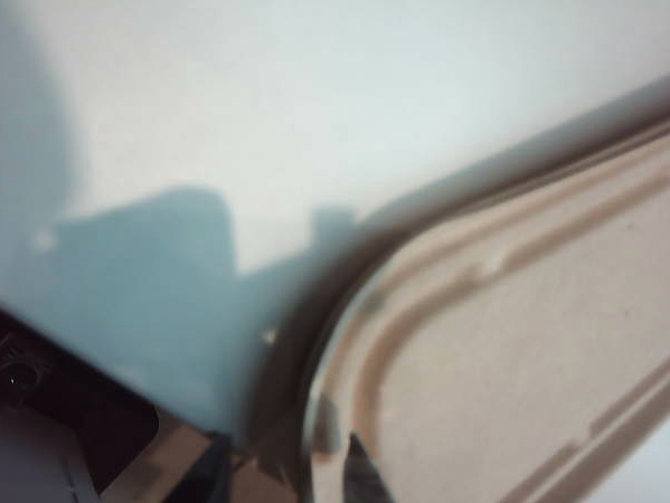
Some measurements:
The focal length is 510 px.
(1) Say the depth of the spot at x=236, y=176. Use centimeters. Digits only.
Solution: 9.1
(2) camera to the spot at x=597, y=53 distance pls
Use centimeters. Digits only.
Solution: 12.6
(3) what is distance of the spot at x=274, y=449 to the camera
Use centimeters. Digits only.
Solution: 11.6
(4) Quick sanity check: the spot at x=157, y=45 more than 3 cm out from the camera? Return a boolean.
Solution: True
